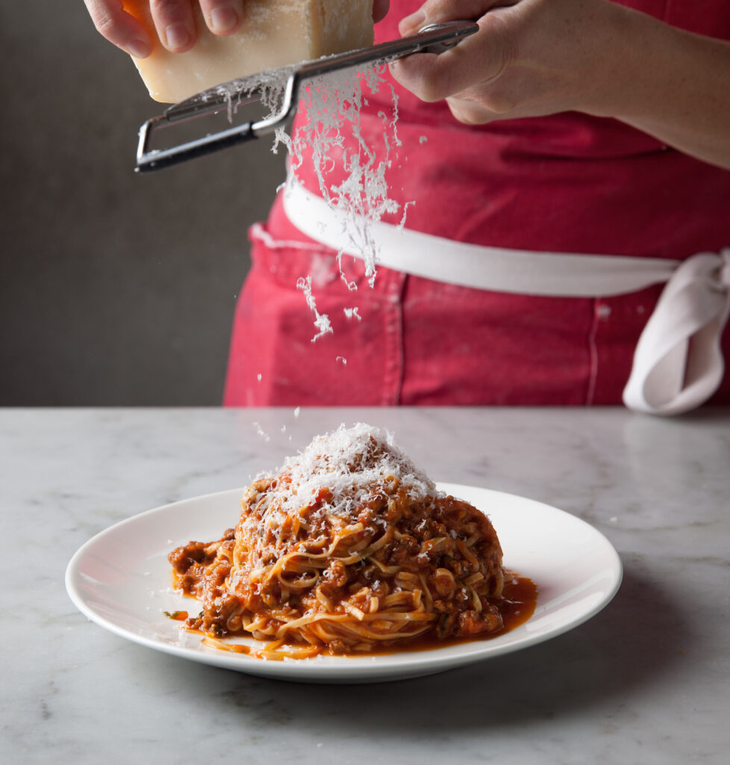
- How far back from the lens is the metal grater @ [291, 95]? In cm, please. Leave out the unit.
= 62.8
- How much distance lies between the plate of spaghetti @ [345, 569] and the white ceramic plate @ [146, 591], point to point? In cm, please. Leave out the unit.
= 10.8
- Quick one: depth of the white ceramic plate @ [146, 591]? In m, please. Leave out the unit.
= 0.752
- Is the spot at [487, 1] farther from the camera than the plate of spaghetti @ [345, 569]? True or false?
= true
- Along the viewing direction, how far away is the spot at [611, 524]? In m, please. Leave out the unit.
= 0.896
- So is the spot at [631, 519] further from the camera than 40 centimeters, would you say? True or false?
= true
